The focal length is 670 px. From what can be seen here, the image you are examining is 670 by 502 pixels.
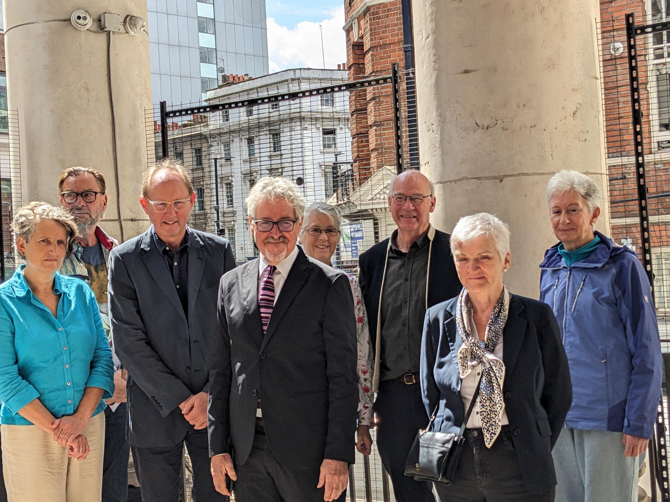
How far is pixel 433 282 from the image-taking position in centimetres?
331

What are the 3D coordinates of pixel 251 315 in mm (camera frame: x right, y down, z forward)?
(-355, 275, 2873)

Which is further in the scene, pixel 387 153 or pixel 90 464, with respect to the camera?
pixel 387 153

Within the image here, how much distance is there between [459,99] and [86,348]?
2569 millimetres

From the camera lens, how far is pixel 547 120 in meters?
4.00

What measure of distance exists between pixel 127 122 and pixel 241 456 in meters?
3.81

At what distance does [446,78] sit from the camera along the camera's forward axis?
4.13m

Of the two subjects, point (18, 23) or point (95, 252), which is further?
point (18, 23)

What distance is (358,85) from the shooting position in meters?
4.95

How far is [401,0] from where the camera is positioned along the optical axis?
43.3 feet

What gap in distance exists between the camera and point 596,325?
3.09 meters

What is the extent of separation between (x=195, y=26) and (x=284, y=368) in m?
62.3

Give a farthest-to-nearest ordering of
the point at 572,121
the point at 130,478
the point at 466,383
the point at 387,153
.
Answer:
the point at 387,153 > the point at 130,478 > the point at 572,121 > the point at 466,383

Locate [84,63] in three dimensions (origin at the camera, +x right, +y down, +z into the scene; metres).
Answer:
(-2.08, -1.55, 5.57)

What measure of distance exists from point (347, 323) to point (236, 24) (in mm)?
66073

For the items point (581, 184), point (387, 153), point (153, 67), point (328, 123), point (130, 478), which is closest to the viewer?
point (581, 184)

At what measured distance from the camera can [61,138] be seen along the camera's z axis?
5.55 m

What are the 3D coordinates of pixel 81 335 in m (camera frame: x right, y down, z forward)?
(-1.33, 0.44, 3.53)

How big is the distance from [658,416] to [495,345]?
77.0 inches

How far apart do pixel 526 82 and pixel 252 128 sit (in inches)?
123

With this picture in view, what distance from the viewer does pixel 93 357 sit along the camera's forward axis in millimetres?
3625

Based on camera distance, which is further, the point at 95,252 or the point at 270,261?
the point at 95,252

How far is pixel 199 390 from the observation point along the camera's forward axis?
10.9ft
